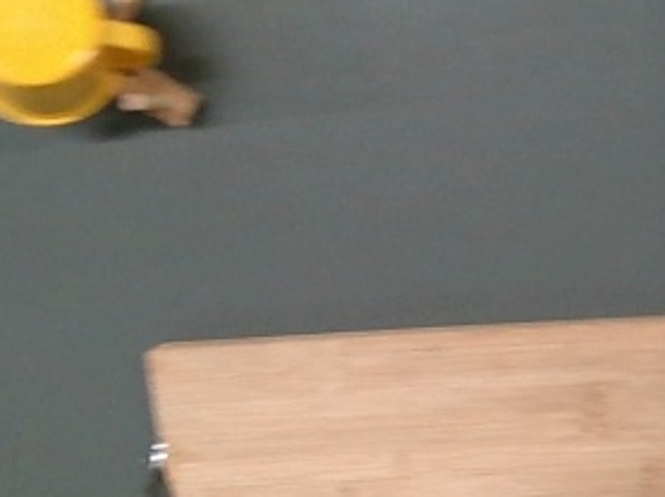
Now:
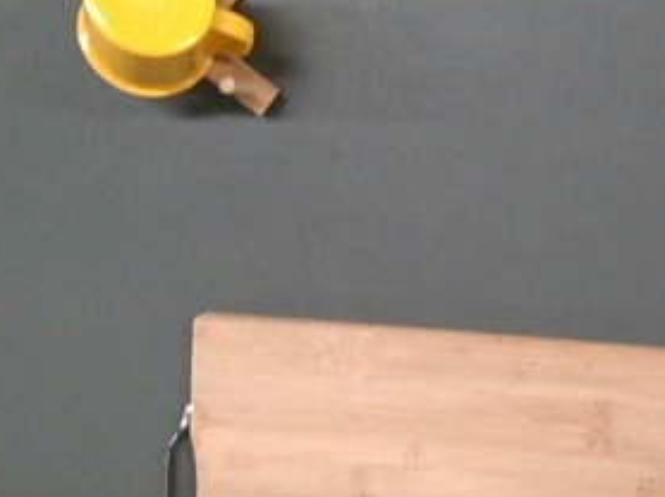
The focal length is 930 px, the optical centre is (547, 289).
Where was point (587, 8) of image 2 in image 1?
out of view
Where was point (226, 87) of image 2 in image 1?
[130, 104]
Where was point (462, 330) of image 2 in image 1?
[433, 327]
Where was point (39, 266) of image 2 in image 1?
out of view
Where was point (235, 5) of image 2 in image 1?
[136, 10]
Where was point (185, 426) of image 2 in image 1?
[158, 465]
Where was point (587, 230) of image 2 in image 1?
[551, 202]
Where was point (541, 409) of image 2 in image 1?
[528, 400]
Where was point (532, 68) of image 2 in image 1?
[466, 33]
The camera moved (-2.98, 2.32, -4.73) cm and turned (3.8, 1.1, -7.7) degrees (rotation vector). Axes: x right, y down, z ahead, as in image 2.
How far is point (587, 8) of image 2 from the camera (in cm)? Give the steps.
In image 1: out of view, so can't triangulate
Depth by eye ≈ 58.8 cm
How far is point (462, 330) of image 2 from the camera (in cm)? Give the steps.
In image 1: (433, 327)
Lens distortion: small
Without the rotation = (433, 327) rotated by (-3.8, -1.1, 7.7) degrees = (406, 372)
Parallax in x = 406 − 462 = -56 px
Pixels from centre = 406 − 547 = -141 px
Depth = (focal length × move right − pixels from centre × move ahead) ÷ parallax = (930 × (-2.98) − (-141) × (-4.73)) ÷ (-56) = (-2771.4 − 666.93) ÷ (-56) = -3438.33 ÷ (-56) = 61.4 cm
